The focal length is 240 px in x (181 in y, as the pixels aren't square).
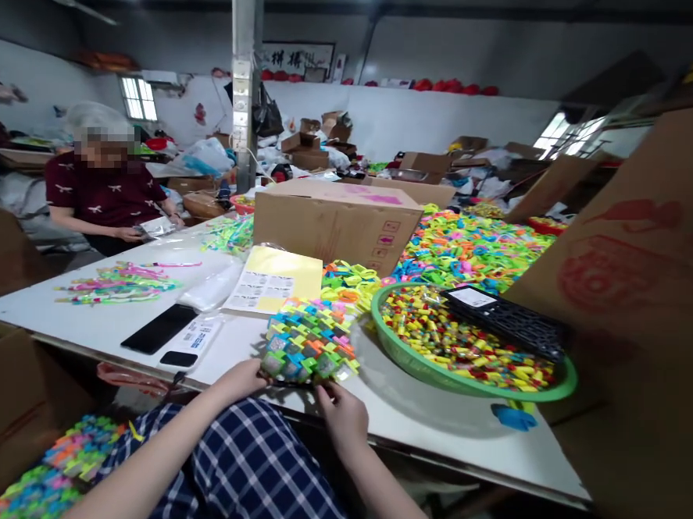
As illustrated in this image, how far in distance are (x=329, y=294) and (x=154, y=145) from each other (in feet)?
14.382

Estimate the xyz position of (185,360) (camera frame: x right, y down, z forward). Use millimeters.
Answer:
(-303, 253, 403)

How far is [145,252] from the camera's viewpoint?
751 mm

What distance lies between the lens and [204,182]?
5.778 feet

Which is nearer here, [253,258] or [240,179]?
[253,258]

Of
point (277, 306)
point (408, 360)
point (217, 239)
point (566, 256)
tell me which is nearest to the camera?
point (408, 360)

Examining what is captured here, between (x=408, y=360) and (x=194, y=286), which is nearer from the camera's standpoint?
(x=408, y=360)

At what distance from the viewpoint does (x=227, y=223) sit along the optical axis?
1.071 m

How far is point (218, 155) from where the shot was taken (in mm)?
1989

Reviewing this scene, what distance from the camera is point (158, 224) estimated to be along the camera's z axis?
877 millimetres

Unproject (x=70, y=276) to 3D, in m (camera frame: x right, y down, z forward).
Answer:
(-0.764, 0.063, 0.534)

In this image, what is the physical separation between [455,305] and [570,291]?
258 mm

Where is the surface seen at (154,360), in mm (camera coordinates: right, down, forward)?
(-363, 256, 393)

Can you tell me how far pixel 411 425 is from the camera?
443 millimetres

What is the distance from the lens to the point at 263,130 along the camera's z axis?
1.315 metres

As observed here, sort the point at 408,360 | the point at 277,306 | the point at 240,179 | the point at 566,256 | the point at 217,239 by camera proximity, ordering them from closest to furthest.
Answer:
1. the point at 408,360
2. the point at 277,306
3. the point at 566,256
4. the point at 217,239
5. the point at 240,179

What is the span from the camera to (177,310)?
1.774ft

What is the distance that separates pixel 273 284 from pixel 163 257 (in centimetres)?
43.7

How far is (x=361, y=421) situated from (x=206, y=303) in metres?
0.462

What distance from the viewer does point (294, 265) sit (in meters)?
0.756

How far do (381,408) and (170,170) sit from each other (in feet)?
8.850

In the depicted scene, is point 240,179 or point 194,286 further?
point 240,179

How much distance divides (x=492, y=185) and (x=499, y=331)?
4.227 m
